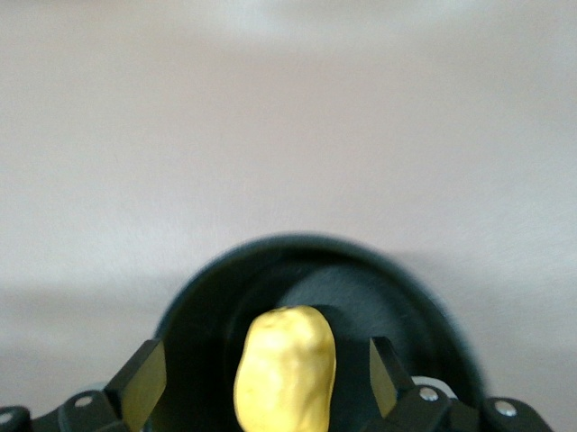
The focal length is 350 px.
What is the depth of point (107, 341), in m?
0.293
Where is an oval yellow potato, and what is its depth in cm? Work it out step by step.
Position in the image: (285, 373)
Edge pixels: (238, 369), (334, 369)
Size in the image = 334 - 238 = 96 px
Actual size ≈ 5.6 cm
Depth = focal length * actual size / size in the image = 350 * 5.6 / 96 = 20.4 cm
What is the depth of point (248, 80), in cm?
29.2
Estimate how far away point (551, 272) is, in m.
0.216
